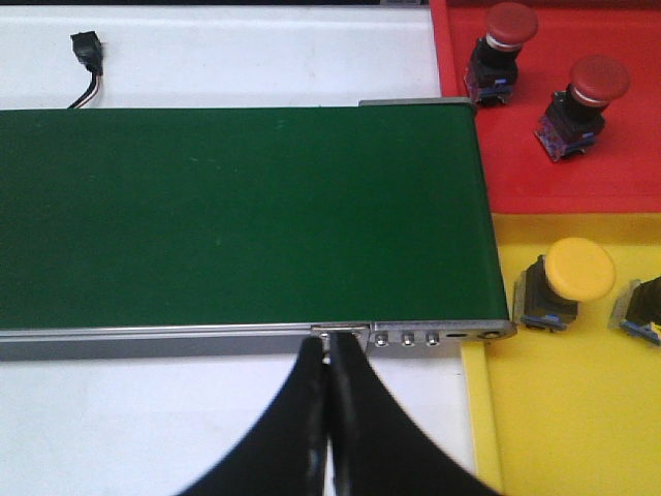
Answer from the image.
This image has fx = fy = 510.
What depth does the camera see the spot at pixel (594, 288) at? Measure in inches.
I'd estimate 10.9 inches.

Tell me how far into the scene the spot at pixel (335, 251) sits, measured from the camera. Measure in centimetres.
Roughly 29.6 centimetres.

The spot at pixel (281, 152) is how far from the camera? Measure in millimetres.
It's roughly 324 millimetres from the lens.

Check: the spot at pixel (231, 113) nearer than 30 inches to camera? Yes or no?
yes

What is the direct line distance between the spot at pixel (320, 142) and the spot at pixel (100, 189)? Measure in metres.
About 0.139 metres.

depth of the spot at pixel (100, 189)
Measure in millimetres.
The depth is 312 millimetres.

